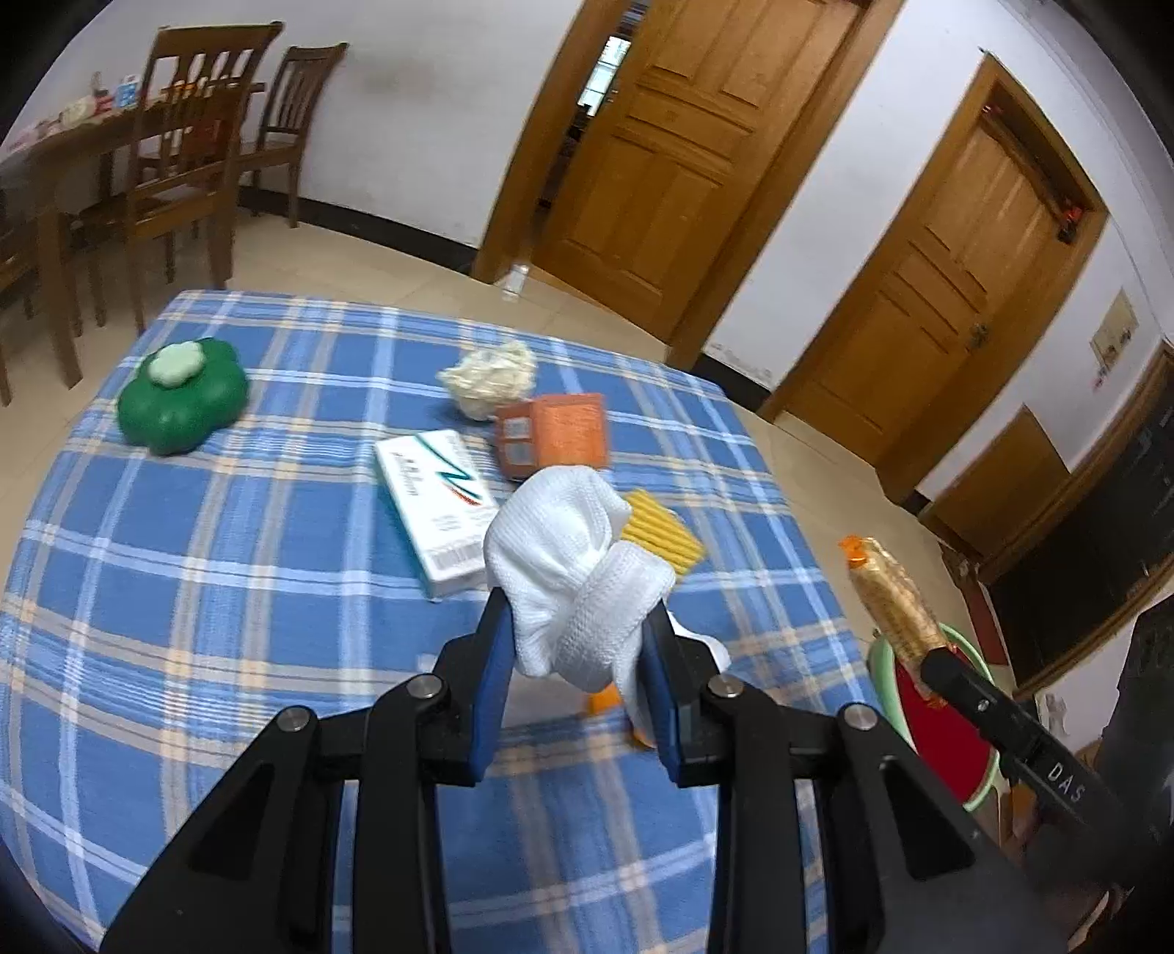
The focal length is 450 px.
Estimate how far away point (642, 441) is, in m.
0.350
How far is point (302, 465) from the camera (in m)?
0.217
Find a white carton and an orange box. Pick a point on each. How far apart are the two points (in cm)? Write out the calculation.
White carton: pixel (442, 498), depth ~ 21.8 cm
Orange box: pixel (552, 428), depth ~ 23.9 cm
Offset in the image plane ~ 6.5 cm
Depth offset = 23.9 - 21.8 = 2.1 cm
Total distance = sqrt(offset in the image plane**2 + depth offset**2) = sqrt(6.5**2 + 2.1**2) = 6.8 cm
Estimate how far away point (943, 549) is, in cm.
189.2
